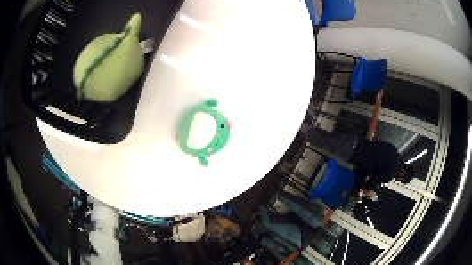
* **the light green toy at (221, 136) aperture needed:** 0.115 meters
* **the light green toy at (221, 136) camera range:** 0.303 meters
